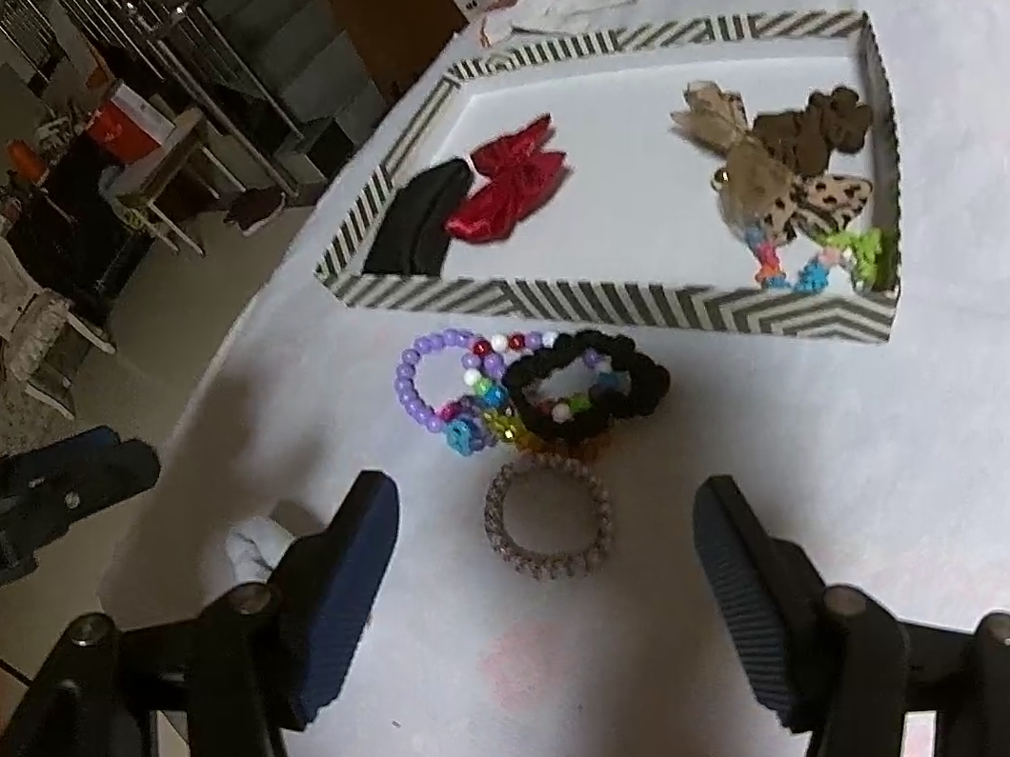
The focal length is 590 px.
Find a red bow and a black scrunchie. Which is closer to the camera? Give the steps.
Red bow: at (521, 173), depth ≈ 34.4 cm
Black scrunchie: at (649, 380), depth ≈ 24.6 cm
Comparison: 24.6 < 34.4
Closer: black scrunchie
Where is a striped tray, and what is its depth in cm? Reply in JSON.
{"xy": [601, 303], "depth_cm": 26.5}
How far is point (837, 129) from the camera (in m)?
0.26
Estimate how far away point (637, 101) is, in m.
0.37
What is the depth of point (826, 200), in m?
0.27
